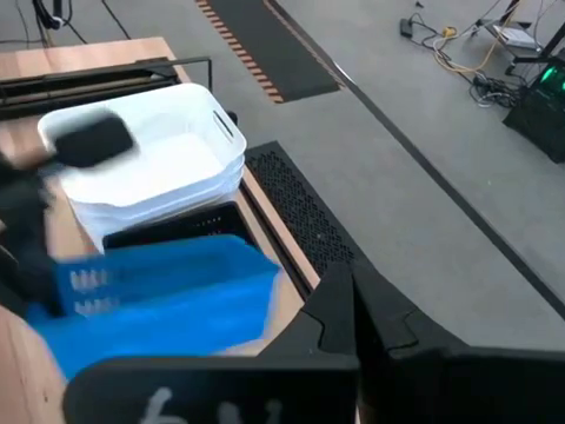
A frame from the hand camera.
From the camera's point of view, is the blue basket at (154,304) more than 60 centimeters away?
no
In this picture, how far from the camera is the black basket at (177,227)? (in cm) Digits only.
48
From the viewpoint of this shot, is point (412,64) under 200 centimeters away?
no
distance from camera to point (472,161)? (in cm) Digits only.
214
